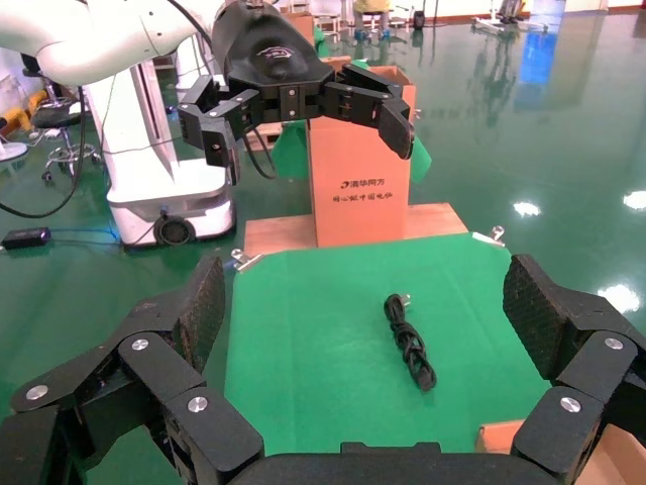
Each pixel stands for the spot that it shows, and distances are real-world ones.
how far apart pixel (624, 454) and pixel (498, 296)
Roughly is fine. About 33 cm
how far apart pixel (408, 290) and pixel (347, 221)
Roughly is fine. About 97 cm
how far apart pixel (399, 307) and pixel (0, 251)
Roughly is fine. About 227 cm
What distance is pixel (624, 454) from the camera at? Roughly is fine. About 53 cm
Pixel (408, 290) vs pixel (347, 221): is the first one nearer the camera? Yes
